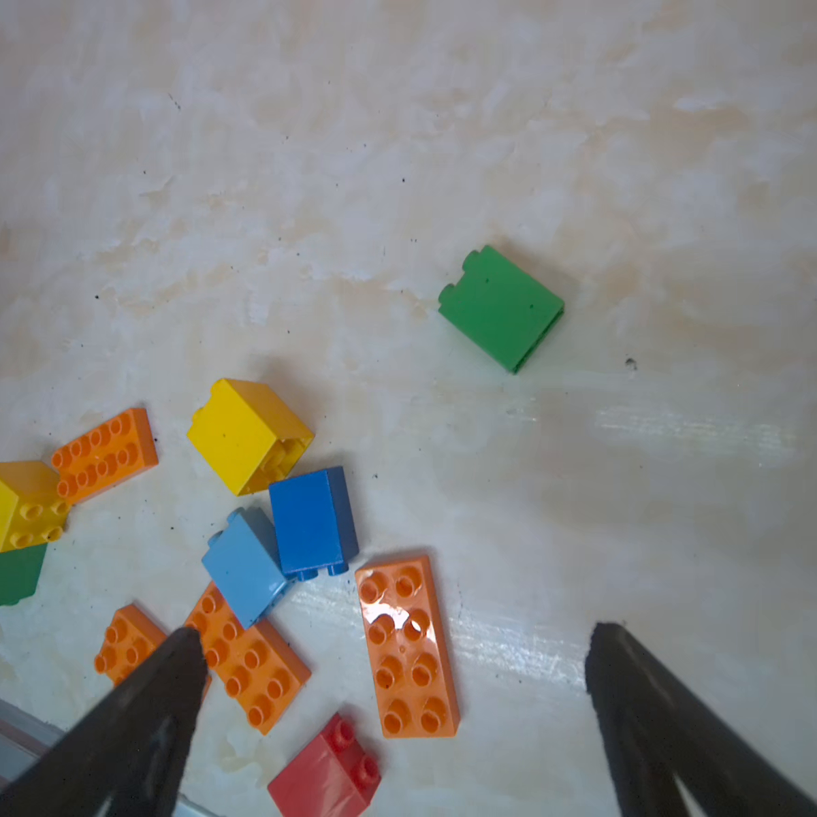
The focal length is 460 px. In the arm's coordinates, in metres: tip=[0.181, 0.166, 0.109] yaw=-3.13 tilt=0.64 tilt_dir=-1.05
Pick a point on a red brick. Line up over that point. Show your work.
Red brick: pixel (326, 771)
Where the gripper would land: (478, 546)
Error right in the image ≈ -0.062 m
Error up in the image ≈ -0.089 m
Image right, in the arm's axes = (cos(yaw), sin(yaw)) = (cos(-3.13), sin(-3.13)) = (-1.000, -0.012)
Image up, in the arm's axes = (-sin(yaw), cos(yaw)) = (0.012, -1.000)
Move = error right × image right + error up × image up = -0.062 × (-1.000, -0.012) + (-0.089) × (0.012, -1.000) = (0.061, 0.090) m
New position = tip + move = (0.181, 0.166) + (0.061, 0.090) = (0.242, 0.256) m
Distance to move = √(0.061² + 0.090²) = 0.109 m
Lined up to begin with (within 0.02 m)? 0.109 ≥ 0.02, so no
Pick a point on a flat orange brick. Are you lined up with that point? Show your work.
Flat orange brick: pixel (254, 664)
Where the gripper would land: (478, 546)
Error right in the image ≈ -0.102 m
Error up in the image ≈ -0.058 m
Image right, in the arm's axes = (cos(yaw), sin(yaw)) = (cos(-3.13), sin(-3.13)) = (-1.000, -0.012)
Image up, in the arm's axes = (-sin(yaw), cos(yaw)) = (0.012, -1.000)
Move = error right × image right + error up × image up = -0.102 × (-1.000, -0.012) + (-0.058) × (0.012, -1.000) = (0.101, 0.059) m
New position = tip + move = (0.181, 0.166) + (0.101, 0.059) = (0.282, 0.225) m
Distance to move = √(0.101² + 0.059²) = 0.117 m
Lined up (within 0.02 m)? 0.117 ≥ 0.02, so no
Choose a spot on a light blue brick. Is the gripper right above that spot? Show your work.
Light blue brick: pixel (244, 566)
Where the gripper would land: (478, 546)
Error right in the image ≈ -0.105 m
Error up in the image ≈ -0.015 m
Image right, in the arm's axes = (cos(yaw), sin(yaw)) = (cos(-3.13), sin(-3.13)) = (-1.000, -0.012)
Image up, in the arm's axes = (-sin(yaw), cos(yaw)) = (0.012, -1.000)
Move = error right × image right + error up × image up = -0.105 × (-1.000, -0.012) + (-0.015) × (0.012, -1.000) = (0.105, 0.016) m
New position = tip + move = (0.181, 0.166) + (0.105, 0.016) = (0.286, 0.182) m
Distance to move = √(0.105² + 0.016²) = 0.106 m
Lined up (within 0.02 m)? 0.106 ≥ 0.02, so no
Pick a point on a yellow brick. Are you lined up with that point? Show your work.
Yellow brick: pixel (248, 433)
Where the gripper would land: (478, 546)
Error right in the image ≈ -0.094 m
Error up in the image ≈ 0.042 m
Image right, in the arm's axes = (cos(yaw), sin(yaw)) = (cos(-3.13), sin(-3.13)) = (-1.000, -0.012)
Image up, in the arm's axes = (-sin(yaw), cos(yaw)) = (0.012, -1.000)
Move = error right × image right + error up × image up = -0.094 × (-1.000, -0.012) + 0.042 × (0.012, -1.000) = (0.095, -0.041) m
New position = tip + move = (0.181, 0.166) + (0.095, -0.041) = (0.276, 0.125) m
Distance to move = √(0.095² + (-0.041)²) = 0.103 m
Lined up (within 0.02 m)? 0.103 ≥ 0.02, so no
